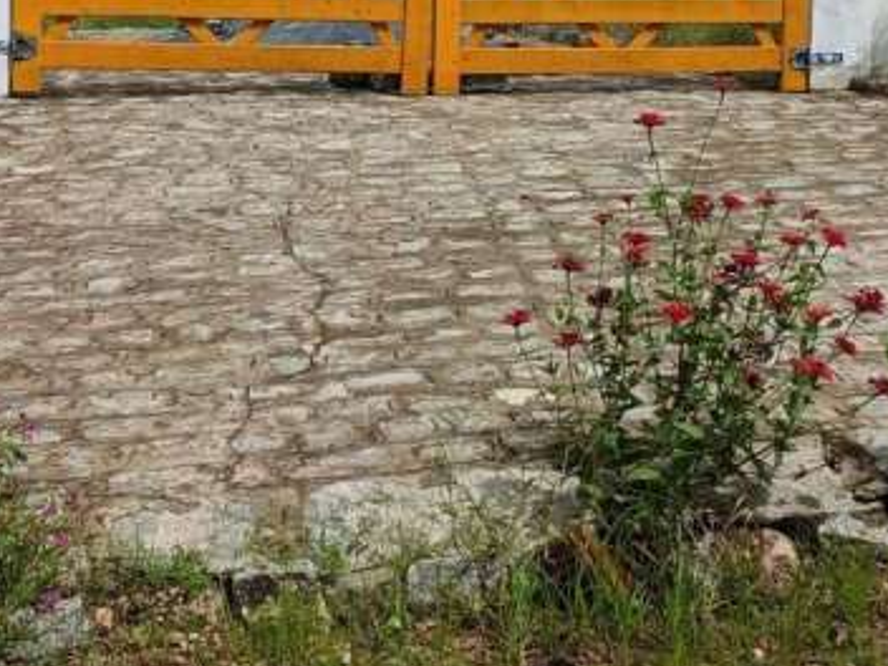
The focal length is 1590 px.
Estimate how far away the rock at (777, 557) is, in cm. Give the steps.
Edge pixels: (771, 527), (771, 586)
Physical span ≈ 12.9 cm
Apparent span = 586 - 527 = 59 px
Distance = focal length · physical span / apparent span = 1590 · 12.9 / 59 = 347.6 cm
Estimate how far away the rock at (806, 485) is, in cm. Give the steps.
Edge pixels: (756, 507), (856, 507)
Physical span ≈ 22.7 cm
Apparent span = 856 - 756 = 100 px
Distance = focal length · physical span / apparent span = 1590 · 22.7 / 100 = 360.9 cm
